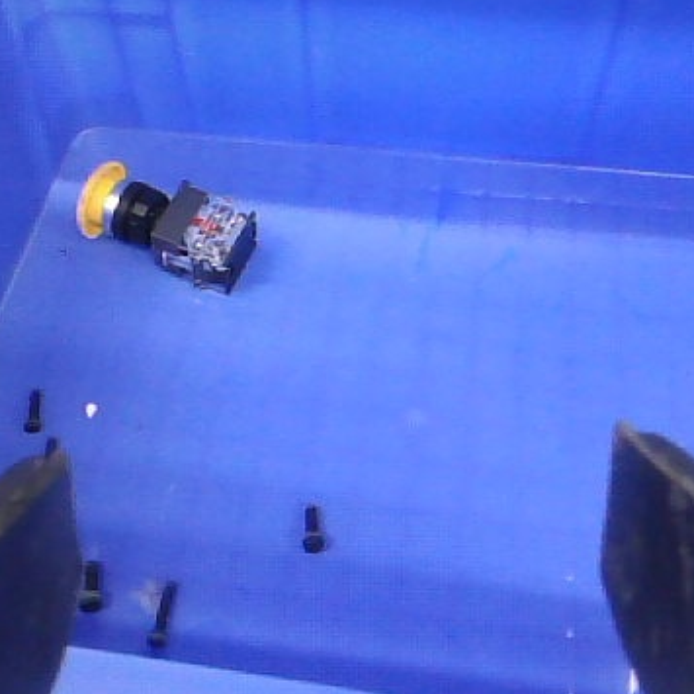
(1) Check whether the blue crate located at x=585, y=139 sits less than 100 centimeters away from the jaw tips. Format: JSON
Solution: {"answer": true}
